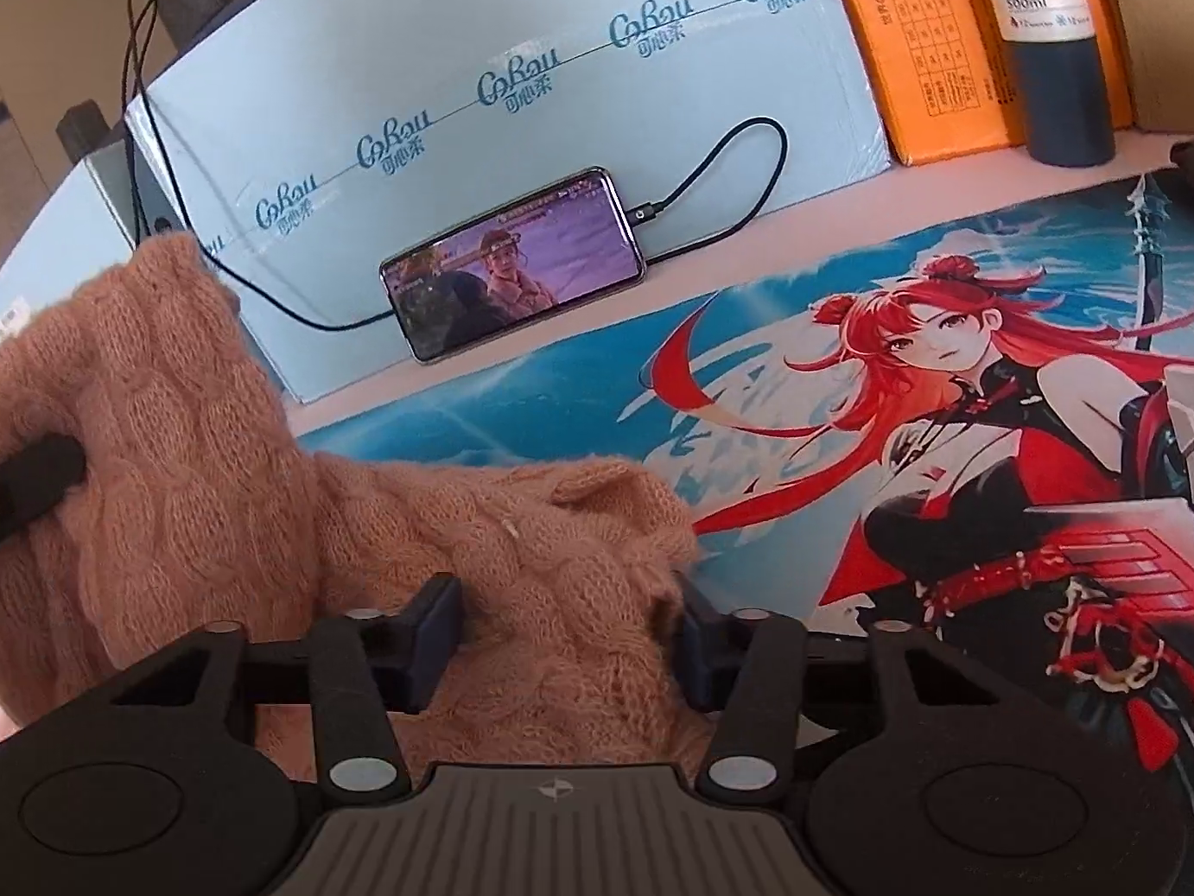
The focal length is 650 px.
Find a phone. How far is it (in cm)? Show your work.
Pixel: (555, 249)
Opposite edges: (489, 212), (533, 320)
Span in the image = sqrt((533 - 489)**2 + (320 - 212)**2) = 117 px
Physical span ~ 7.3 cm
Depth = focal length * physical span / span in the image = 650 * 7.3 / 117 = 40.6 cm
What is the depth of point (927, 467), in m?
0.162
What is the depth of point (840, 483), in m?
0.175
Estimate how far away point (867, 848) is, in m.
0.043
